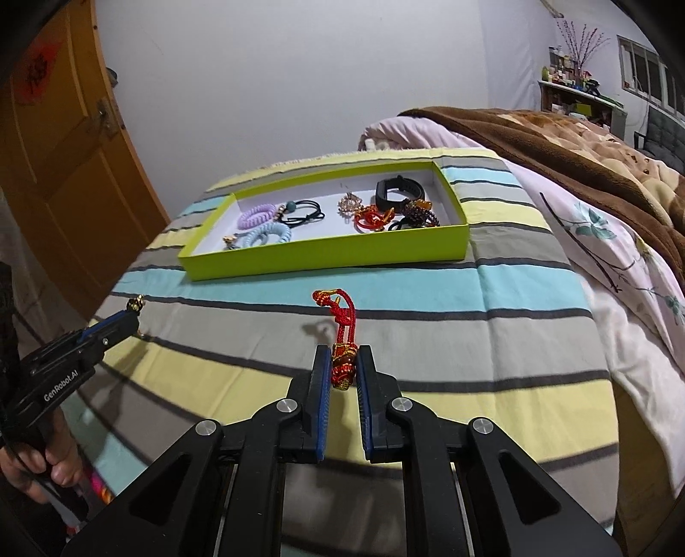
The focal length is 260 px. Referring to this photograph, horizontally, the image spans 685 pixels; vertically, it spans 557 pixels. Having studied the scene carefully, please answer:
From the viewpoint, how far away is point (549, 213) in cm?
30.7

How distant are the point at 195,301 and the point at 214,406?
0.124 meters

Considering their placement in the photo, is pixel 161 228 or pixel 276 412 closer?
pixel 276 412

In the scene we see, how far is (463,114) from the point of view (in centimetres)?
54.6

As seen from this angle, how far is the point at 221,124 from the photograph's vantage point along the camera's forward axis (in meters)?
1.014

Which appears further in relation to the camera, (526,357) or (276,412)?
(526,357)

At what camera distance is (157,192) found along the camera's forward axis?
1.110 m

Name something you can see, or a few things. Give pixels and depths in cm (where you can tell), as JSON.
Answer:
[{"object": "striped bedspread", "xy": [428, 300], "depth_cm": 18.2}, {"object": "red knotted cord bracelet", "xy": [341, 326]}, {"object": "black wristband", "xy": [396, 191], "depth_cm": 30.4}, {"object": "wooden door", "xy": [60, 150]}, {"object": "pink floral sheet", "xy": [621, 274]}, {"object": "lime-green box", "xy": [326, 253], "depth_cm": 21.3}]

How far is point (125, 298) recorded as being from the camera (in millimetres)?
279

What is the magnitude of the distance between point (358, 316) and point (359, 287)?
0.028m

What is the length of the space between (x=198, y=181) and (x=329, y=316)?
1356 millimetres

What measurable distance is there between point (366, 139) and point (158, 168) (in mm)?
1103

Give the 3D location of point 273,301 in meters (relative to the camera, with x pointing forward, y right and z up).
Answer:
(0.215, -0.056, -0.011)

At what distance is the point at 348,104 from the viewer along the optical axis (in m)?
1.128

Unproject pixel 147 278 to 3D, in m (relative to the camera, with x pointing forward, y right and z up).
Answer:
(0.296, -0.271, 0.013)

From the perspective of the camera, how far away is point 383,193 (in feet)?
0.887

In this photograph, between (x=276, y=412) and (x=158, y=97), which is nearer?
(x=276, y=412)

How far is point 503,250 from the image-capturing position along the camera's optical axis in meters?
0.194
